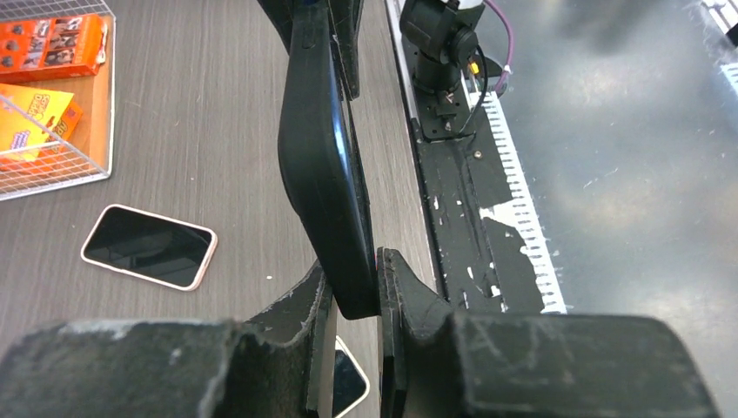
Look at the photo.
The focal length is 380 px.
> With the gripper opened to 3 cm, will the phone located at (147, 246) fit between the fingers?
No
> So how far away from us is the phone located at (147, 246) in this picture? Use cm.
44.6 cm
